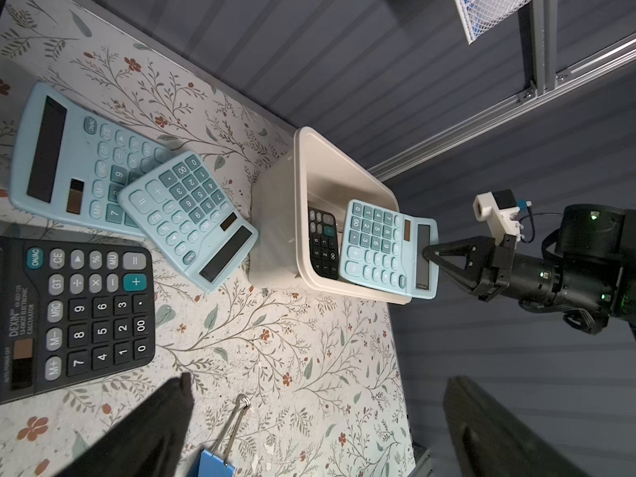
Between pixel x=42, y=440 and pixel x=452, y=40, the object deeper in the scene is pixel x=452, y=40.
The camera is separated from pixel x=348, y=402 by 50.0 cm.
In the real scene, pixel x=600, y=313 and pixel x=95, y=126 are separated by 58.7 cm, point to point.
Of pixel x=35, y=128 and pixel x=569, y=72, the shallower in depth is pixel x=35, y=128.
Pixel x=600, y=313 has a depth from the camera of 30.5 cm.
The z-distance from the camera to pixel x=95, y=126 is 28.0 cm.
